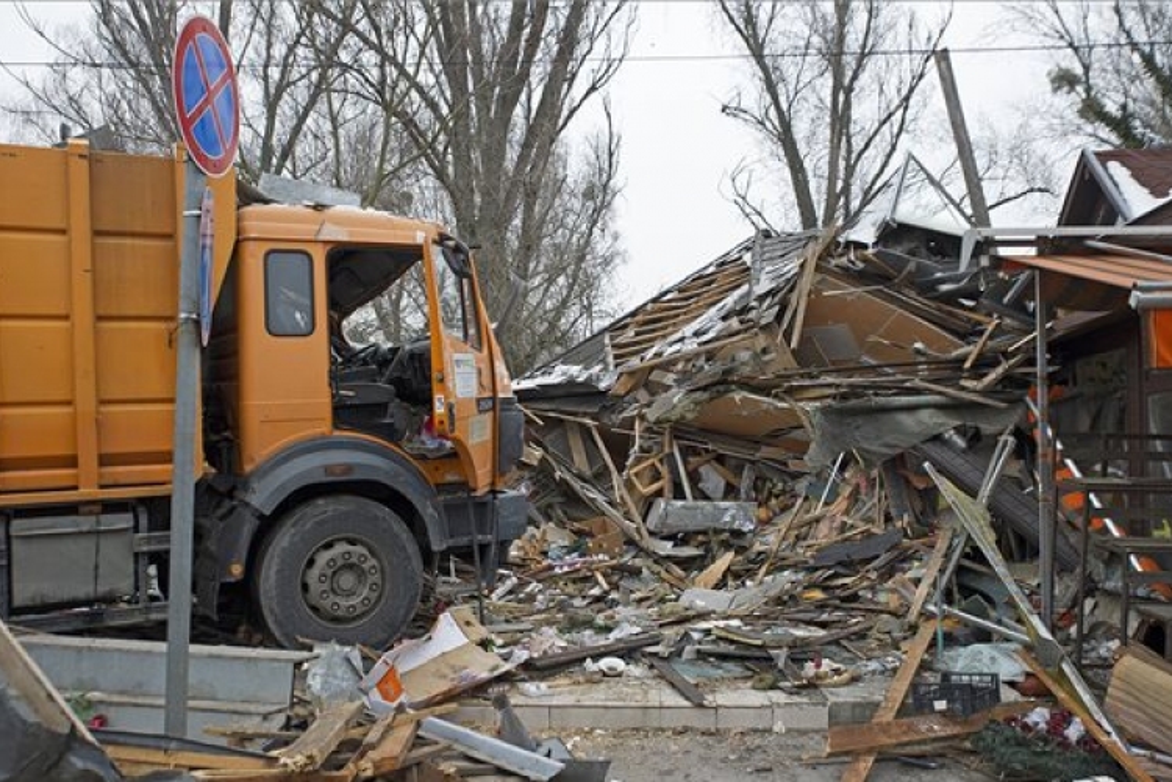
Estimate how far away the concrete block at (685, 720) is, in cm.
572.7
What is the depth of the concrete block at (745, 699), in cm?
587.5
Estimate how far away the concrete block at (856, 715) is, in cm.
576.6
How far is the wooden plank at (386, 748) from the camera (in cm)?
444.1
